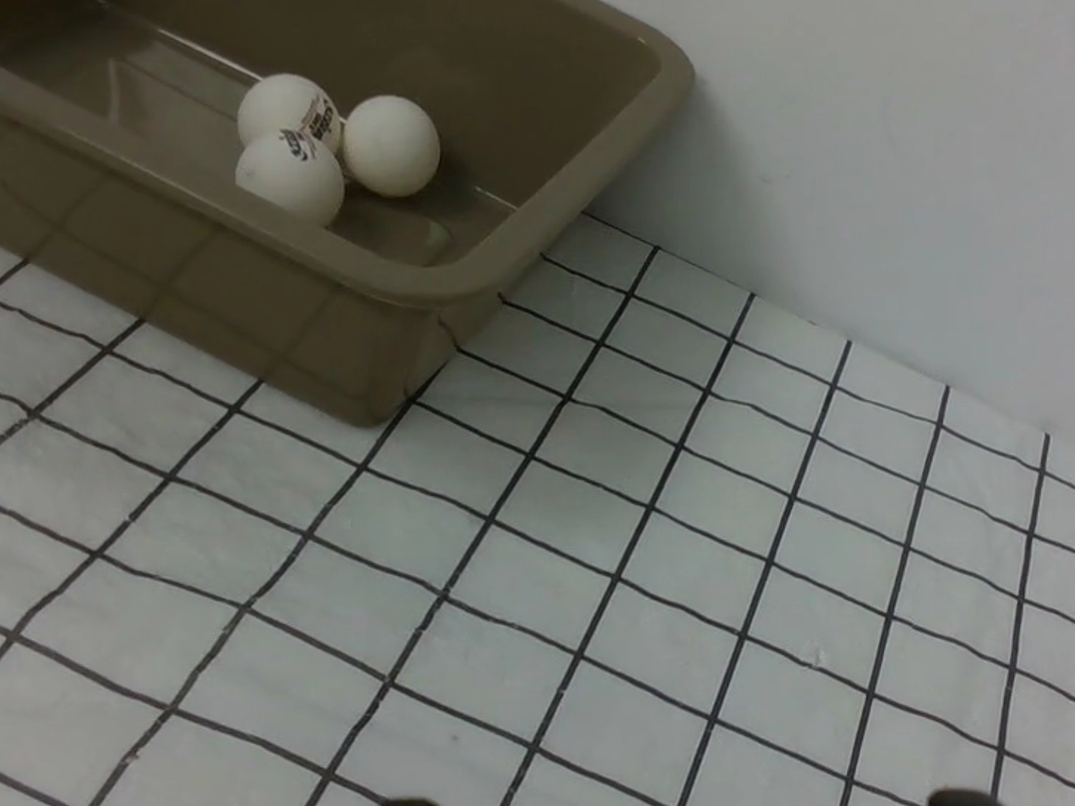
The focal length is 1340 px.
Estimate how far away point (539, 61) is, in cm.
54.9
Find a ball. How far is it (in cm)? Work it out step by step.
Pixel: (394, 153)
Endpoints: (391, 97), (391, 196)
Span in the image = 196 - 97 = 99 px
Actual span: about 3.9 cm
Depth = focal length * actual span / span in the image = 1340 * 3.9 / 99 = 52.8 cm
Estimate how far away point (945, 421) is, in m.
0.575
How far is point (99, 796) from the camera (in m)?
0.350
